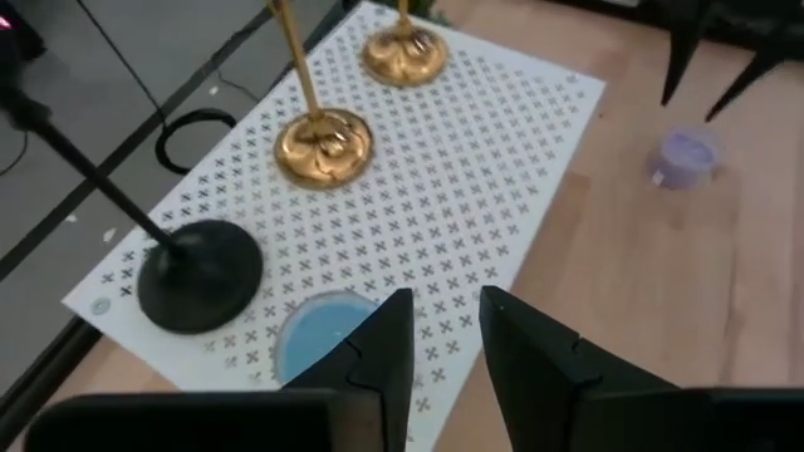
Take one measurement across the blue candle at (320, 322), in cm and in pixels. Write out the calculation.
Real span ≈ 4.5 cm
Endpoints: (273, 365), (355, 292)
Apparent span = √((355 - 273)² + (365 - 292)²) = 110 px
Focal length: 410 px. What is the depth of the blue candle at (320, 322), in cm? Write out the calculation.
Depth = focal length × real span / apparent span = 410 × 4.5 / 110 = 16.8 cm
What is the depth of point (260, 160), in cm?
27.2
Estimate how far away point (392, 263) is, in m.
0.233
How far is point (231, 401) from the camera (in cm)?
3.5
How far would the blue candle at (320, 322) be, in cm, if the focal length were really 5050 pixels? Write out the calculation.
Depth = focal length × real span / apparent span = 5050 × 4.5 / 110 = 206.6 cm
